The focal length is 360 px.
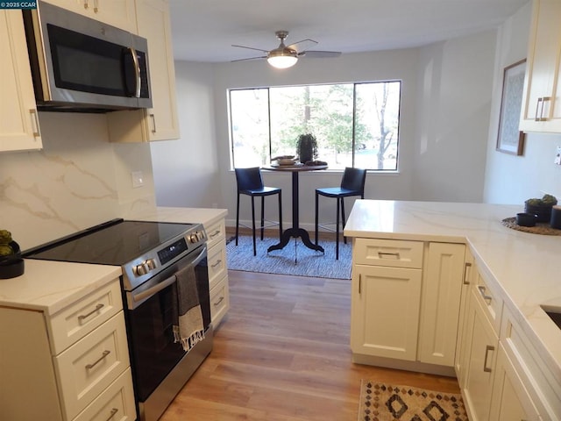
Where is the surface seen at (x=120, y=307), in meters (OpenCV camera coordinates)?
(-0.71, 0.43, 1.61)

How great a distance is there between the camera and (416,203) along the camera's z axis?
2.66 meters

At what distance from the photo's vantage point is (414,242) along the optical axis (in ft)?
6.49

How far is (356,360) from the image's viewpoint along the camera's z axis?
2.31m

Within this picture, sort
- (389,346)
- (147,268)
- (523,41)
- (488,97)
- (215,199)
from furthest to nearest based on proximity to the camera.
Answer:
(215,199)
(488,97)
(523,41)
(389,346)
(147,268)

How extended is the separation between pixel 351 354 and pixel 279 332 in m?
0.58

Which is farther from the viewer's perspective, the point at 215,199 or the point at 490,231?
the point at 215,199

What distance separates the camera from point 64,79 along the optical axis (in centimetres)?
153

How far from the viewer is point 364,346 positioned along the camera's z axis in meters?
2.20

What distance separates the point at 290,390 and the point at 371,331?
584 mm

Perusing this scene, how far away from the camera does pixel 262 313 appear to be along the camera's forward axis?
298 centimetres

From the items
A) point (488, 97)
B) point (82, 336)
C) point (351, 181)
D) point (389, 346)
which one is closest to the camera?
point (82, 336)

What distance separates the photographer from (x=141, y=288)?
167 centimetres

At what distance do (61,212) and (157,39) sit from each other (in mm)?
1179

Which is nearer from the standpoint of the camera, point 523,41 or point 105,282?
point 105,282

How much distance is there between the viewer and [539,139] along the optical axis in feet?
8.36

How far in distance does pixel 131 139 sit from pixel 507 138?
305cm

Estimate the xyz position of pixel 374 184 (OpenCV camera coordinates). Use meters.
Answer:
(1.30, -0.36, 5.02)

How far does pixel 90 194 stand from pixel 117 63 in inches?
31.1

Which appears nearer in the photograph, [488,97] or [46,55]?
[46,55]

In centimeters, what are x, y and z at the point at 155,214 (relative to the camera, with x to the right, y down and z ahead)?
(-89, 3, 258)

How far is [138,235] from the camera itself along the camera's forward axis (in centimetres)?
204

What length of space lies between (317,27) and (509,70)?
1.72m
